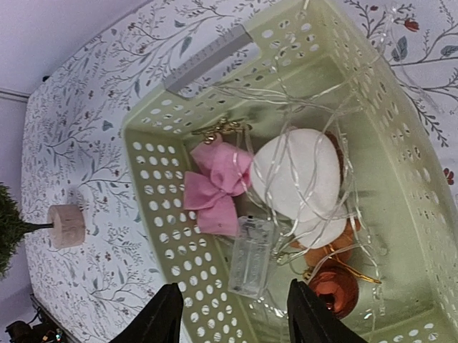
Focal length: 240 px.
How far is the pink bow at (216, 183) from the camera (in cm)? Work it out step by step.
Real size: about 8.9 cm
Edges: (204, 232), (226, 143)
Size in the image = sqrt((226 - 204)^2 + (232 - 143)^2) = 92 px
Depth = focal length * real size / size in the image = 240 * 8.9 / 92 = 23.2 cm
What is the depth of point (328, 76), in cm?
20.2
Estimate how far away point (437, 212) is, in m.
0.117
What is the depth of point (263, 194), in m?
0.203
